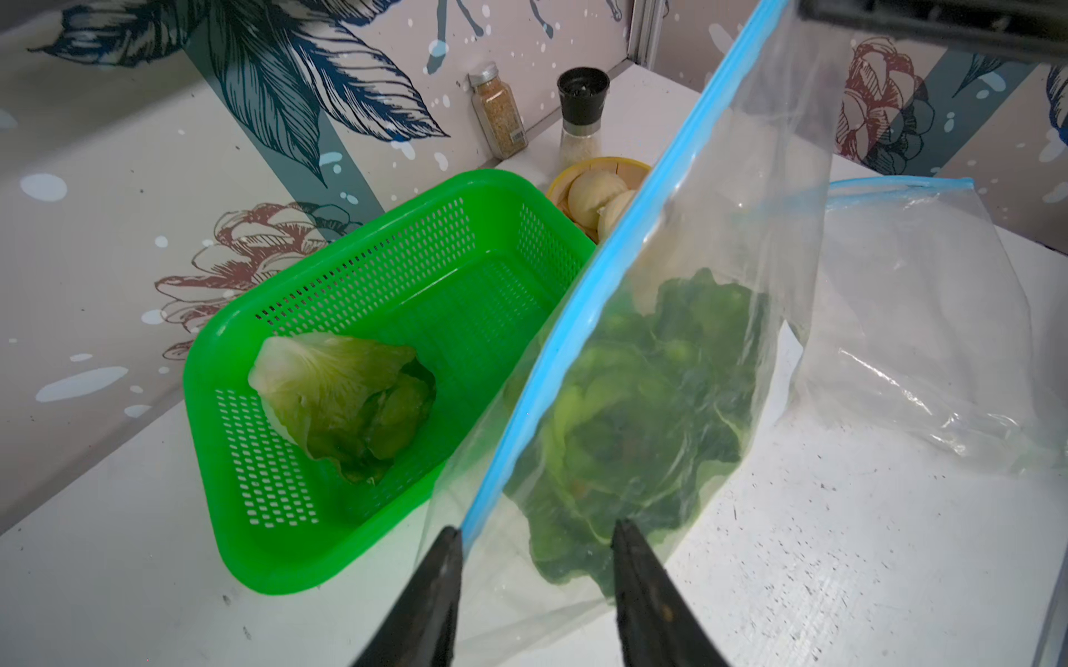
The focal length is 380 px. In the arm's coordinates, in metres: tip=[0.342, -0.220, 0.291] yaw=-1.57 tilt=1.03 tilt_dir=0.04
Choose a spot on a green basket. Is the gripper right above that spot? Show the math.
Green basket: pixel (243, 521)
Going straight down, the gripper lands at: (553, 564)
Gap right in the picture: about -0.230 m
Gap up in the picture: about 0.024 m
Picture right, in the arm's axes = (cos(yaw), sin(yaw)) = (cos(-1.57), sin(-1.57)) = (0.001, -1.000)
Picture up, in the arm's axes = (-sin(yaw), cos(yaw)) = (1.000, 0.001)
Move = gap right * picture right + gap up * picture up = -0.230 * (0.001, -1.000) + 0.024 * (1.000, 0.001) = (0.024, 0.230) m
Goal = tip + move = (0.342, -0.220) + (0.024, 0.230) = (0.366, 0.010) m
Distance to move = sqrt(0.024^2 + 0.230^2) = 0.231 m
Lined up (within 0.02 m)? 0.231 >= 0.02, so no
